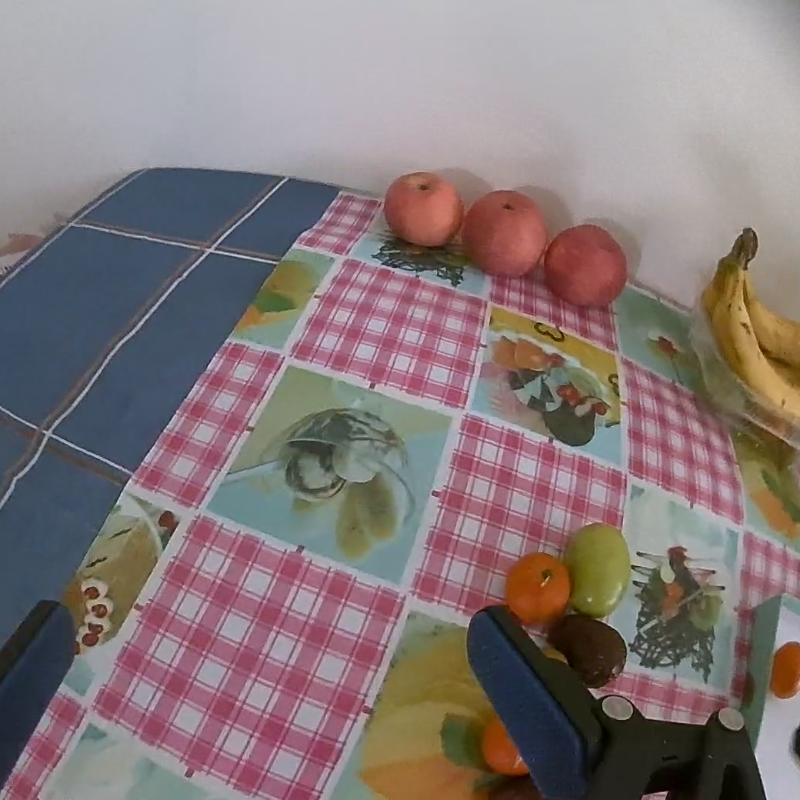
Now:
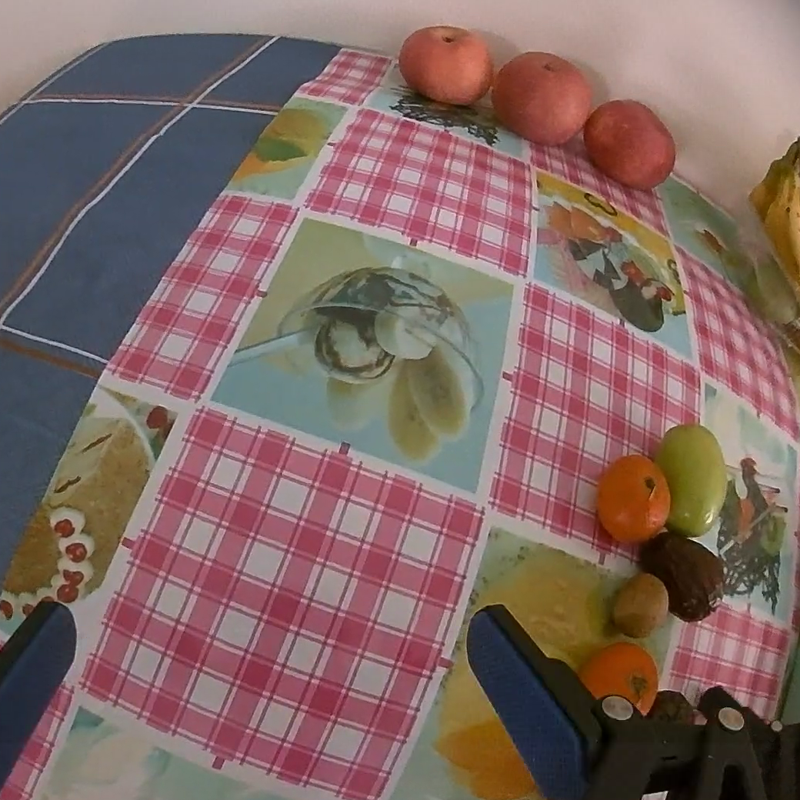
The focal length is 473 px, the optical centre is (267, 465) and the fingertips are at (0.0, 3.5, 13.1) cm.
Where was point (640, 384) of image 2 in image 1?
[562, 491]
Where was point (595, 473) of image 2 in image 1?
[508, 567]
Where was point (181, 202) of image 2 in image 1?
[194, 347]
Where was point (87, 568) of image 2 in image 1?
[106, 622]
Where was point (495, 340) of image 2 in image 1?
[429, 465]
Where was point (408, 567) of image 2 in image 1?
[341, 637]
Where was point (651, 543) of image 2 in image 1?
[559, 623]
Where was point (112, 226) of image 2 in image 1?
[140, 364]
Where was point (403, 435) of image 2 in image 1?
[346, 540]
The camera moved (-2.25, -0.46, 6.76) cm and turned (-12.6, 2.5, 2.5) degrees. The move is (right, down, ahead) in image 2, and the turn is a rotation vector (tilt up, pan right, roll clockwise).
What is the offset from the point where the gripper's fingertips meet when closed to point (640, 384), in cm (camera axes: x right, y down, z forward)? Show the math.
In image 1: (562, 491)
Lens distortion: too large to triangulate
Estimated depth ≈ 18.2 cm
Right of the camera ≈ 18.9 cm
Down from the camera ≈ -4.1 cm
Offset = (right, down, depth) − fingertips = (18.9, -4.1, 18.2) − (0.0, 3.5, 13.1) = (18.9, -7.6, 5.1) cm
If I closed now, would that point be between the fingertips? no
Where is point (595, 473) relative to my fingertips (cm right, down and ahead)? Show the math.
In image 1: (508, 567)
Lens distortion: too large to triangulate
Estimated depth ≈ 17.2 cm
Right of the camera ≈ 14.5 cm
Down from the camera ≈ 0.3 cm
Offset = (right, down, depth) − fingertips = (14.5, 0.3, 17.2) − (0.0, 3.5, 13.1) = (14.5, -3.2, 4.1) cm
If I closed now, would that point be between the fingertips? no
